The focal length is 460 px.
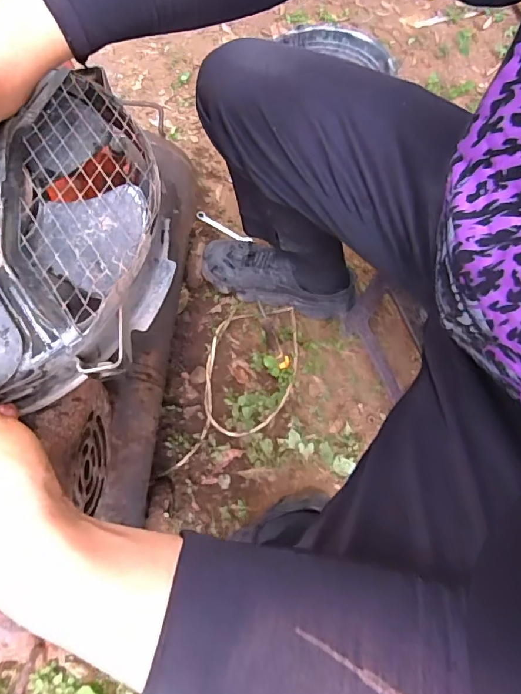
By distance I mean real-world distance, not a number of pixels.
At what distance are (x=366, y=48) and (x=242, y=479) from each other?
0.852 metres

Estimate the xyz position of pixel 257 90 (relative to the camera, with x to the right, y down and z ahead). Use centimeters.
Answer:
(-0.4, -29.3, 47.1)

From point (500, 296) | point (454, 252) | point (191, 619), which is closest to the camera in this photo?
point (191, 619)

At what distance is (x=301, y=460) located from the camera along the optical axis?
0.827 metres

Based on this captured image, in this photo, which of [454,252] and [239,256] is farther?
[239,256]

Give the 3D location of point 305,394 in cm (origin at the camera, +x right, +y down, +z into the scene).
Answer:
(7.0, 6.4, 85.5)

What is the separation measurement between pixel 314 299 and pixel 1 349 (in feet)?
2.032

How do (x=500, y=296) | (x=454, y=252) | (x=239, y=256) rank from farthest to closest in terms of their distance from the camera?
(x=239, y=256), (x=454, y=252), (x=500, y=296)

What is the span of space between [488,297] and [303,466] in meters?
0.557

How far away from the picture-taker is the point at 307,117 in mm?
481

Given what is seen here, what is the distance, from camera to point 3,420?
0.854 feet

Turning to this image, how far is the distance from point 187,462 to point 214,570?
0.577 m

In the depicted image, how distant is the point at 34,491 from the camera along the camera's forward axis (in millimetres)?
246

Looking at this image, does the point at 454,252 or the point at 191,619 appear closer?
the point at 191,619

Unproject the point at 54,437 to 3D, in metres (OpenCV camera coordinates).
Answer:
(-0.149, 0.057, 0.346)

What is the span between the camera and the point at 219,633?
0.784 ft

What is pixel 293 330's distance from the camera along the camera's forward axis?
2.880ft

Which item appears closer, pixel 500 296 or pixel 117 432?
pixel 500 296

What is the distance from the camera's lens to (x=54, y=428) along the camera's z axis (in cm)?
34.7

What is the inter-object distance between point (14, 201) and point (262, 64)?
328 mm

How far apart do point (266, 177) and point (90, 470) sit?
365 millimetres

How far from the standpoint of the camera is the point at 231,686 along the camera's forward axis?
0.768 feet

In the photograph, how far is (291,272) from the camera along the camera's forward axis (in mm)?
827
